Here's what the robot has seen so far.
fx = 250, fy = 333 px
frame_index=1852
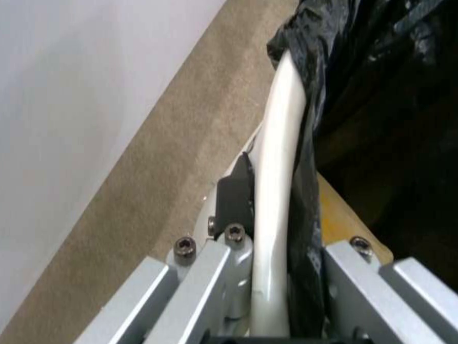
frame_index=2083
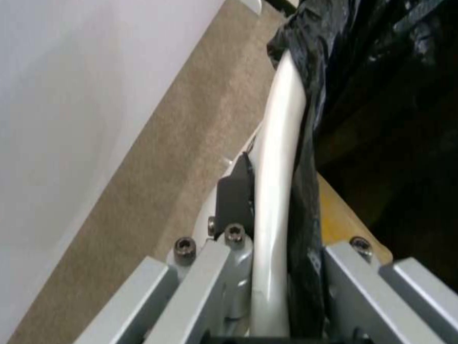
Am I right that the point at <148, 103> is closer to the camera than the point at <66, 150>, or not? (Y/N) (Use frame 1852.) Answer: N
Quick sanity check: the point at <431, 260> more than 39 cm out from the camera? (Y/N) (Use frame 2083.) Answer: N
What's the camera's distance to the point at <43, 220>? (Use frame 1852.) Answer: 37.6 cm
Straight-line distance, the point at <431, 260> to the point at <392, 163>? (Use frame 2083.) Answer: 6.9 cm
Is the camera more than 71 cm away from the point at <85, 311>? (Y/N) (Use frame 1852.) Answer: N
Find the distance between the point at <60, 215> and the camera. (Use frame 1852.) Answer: 41.3 cm
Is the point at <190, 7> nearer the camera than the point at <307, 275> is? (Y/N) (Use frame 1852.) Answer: N
